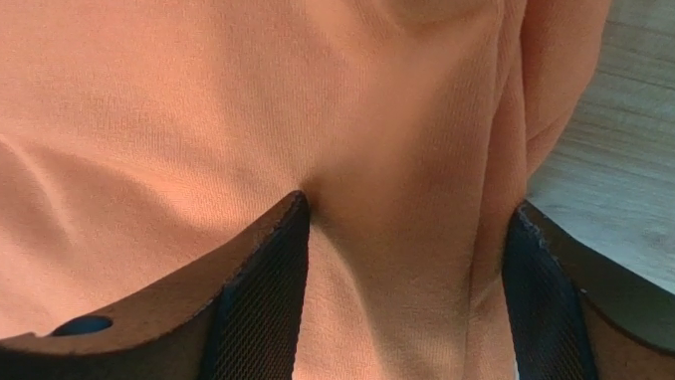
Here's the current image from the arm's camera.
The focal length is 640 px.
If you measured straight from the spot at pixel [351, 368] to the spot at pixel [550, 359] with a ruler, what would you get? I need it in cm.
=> 7.3 cm
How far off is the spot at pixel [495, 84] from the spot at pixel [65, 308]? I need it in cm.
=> 13.9 cm
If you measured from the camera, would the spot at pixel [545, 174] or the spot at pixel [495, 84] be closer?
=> The spot at pixel [495, 84]
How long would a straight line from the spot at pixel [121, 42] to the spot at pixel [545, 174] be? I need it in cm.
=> 10.0 cm
